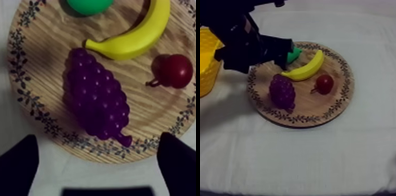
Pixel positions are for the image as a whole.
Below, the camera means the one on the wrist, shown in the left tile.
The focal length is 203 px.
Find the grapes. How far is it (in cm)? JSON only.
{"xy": [99, 98], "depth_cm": 23.7}
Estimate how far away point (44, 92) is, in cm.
26.6
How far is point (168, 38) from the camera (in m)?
0.299
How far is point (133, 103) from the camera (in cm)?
29.7
